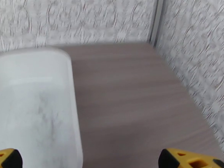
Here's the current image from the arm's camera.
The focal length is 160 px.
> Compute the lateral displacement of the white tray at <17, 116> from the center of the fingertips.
12.5 centimeters left.
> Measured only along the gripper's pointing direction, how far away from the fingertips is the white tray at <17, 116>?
12.9 centimeters.
